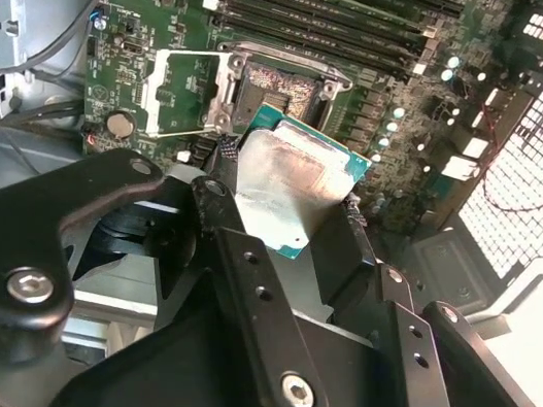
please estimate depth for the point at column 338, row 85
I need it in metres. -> Somewhere near 0.306 metres.
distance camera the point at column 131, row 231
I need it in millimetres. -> Depth: 103 millimetres.
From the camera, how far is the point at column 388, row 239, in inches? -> I'd estimate 14.9 inches.
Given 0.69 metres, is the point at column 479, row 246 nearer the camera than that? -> yes
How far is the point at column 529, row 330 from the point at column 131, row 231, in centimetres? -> That's roughly 26.3 centimetres.
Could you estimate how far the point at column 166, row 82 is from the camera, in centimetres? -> Around 30.7 centimetres.
